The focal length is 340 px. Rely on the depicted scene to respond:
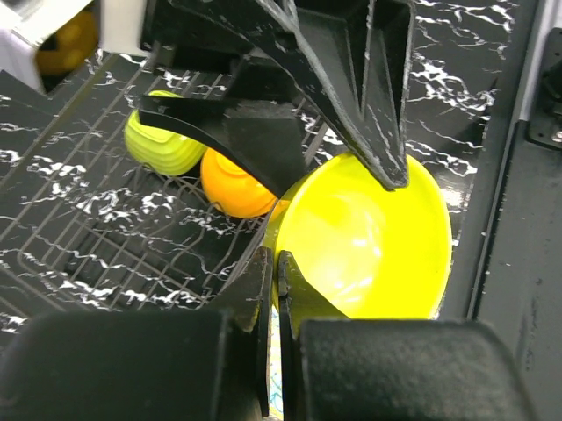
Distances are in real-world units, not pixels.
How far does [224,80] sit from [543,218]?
465 mm

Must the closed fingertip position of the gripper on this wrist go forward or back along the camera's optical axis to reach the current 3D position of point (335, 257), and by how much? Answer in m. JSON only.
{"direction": "forward", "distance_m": 0.061}

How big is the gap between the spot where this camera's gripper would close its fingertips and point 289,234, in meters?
0.040

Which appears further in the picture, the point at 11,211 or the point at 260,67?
the point at 11,211

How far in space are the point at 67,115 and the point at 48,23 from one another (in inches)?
16.91

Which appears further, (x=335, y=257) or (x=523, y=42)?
(x=523, y=42)

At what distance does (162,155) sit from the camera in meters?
0.402

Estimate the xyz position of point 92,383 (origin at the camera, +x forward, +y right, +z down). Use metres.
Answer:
(0.030, -0.017, 0.015)

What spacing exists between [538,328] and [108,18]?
488 millimetres

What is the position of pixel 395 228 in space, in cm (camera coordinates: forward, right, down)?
(21.1, 7.0, 0.9)

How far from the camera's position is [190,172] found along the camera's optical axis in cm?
45.4

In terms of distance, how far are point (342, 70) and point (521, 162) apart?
0.422 m

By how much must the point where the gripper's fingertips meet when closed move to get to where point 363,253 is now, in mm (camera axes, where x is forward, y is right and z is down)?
(66, 53, 6)

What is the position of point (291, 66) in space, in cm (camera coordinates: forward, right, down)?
(13.0, 0.3, -5.6)

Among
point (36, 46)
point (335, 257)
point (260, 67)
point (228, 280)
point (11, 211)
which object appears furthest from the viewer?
point (11, 211)

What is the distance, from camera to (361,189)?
202 millimetres

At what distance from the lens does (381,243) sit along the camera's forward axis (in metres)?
0.215

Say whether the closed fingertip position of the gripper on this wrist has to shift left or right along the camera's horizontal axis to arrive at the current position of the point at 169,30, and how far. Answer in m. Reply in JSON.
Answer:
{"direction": "left", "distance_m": 0.047}

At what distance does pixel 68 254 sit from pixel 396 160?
1.414ft

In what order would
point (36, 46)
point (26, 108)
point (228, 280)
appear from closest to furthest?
point (36, 46)
point (228, 280)
point (26, 108)

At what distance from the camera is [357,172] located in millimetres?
190

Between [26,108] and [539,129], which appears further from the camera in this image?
[26,108]

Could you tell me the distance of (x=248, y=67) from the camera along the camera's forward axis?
185 mm

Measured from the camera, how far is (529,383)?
36.9 cm

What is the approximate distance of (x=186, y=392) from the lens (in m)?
0.030

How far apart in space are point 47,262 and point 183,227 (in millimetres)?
174

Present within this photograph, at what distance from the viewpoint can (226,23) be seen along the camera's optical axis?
122mm
